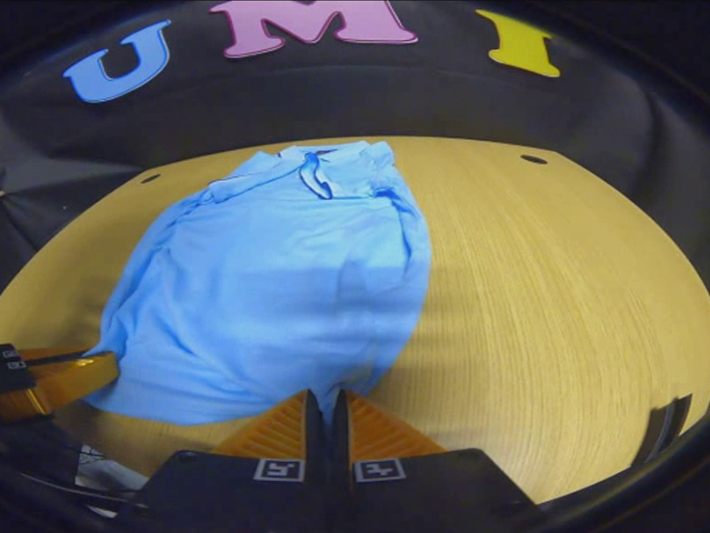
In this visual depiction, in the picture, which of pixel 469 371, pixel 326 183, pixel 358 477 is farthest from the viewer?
pixel 326 183

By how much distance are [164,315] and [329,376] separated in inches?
6.25

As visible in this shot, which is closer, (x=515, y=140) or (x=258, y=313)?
(x=258, y=313)

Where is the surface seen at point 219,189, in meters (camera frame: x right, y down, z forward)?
(-0.199, -0.138, 0.364)

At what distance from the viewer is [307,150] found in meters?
0.497

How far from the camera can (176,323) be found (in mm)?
186

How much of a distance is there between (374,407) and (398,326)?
78 mm

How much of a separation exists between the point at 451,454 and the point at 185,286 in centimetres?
25.3

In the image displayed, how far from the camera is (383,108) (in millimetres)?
523

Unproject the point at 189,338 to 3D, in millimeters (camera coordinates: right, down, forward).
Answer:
(-126, 60, 176)

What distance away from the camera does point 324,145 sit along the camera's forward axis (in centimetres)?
55.7

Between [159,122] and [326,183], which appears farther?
[159,122]

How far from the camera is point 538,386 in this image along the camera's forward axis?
13.6 cm

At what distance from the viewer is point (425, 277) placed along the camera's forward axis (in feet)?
0.719

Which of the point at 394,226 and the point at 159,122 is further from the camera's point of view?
the point at 159,122

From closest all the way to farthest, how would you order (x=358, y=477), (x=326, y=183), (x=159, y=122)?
(x=358, y=477)
(x=326, y=183)
(x=159, y=122)

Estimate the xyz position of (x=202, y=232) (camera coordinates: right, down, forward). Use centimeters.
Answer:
(-18.1, -5.2, 29.3)

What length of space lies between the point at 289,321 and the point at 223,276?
0.293ft

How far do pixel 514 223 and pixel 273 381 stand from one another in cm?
30.9

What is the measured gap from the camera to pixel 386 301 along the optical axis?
203 millimetres

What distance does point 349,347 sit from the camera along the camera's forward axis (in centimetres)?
17.6

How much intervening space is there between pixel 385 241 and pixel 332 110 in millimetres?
484

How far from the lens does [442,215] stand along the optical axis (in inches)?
11.55
